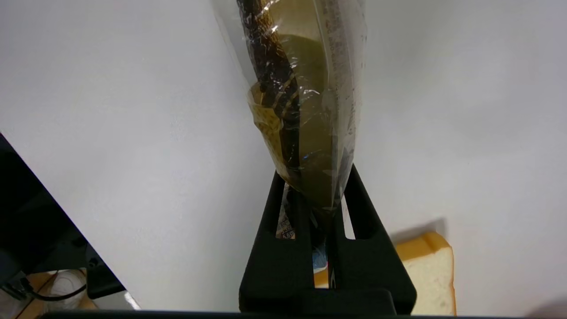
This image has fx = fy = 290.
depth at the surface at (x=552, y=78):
18.2 centimetres
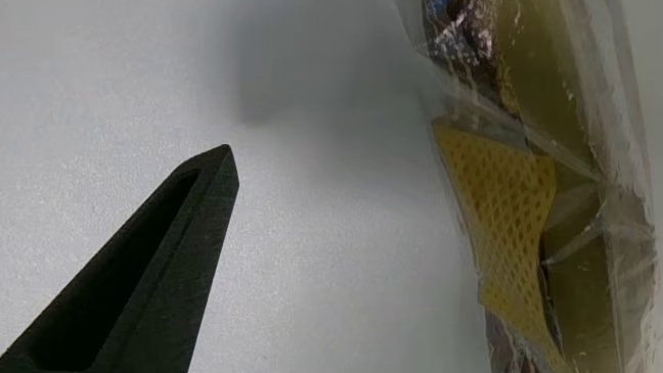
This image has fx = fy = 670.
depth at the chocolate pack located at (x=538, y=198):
10.4 centimetres
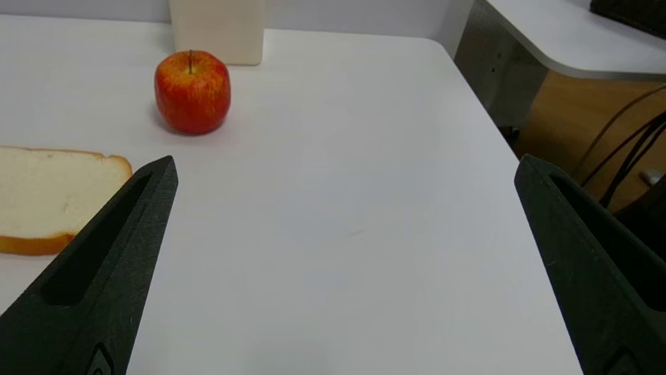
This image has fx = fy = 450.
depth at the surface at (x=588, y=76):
71.3 centimetres
